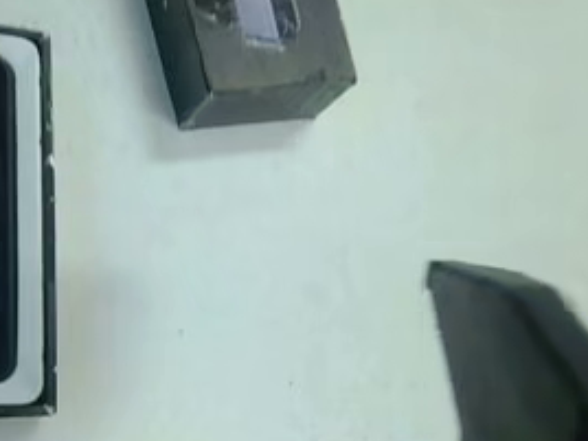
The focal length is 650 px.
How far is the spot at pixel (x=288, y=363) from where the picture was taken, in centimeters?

The spot at pixel (x=288, y=363) sits 21.2 cm from the camera.

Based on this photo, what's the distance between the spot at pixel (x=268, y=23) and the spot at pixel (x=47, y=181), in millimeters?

A string stretched from the spot at pixel (x=268, y=23) to the spot at pixel (x=47, y=181) would measure 86 mm.

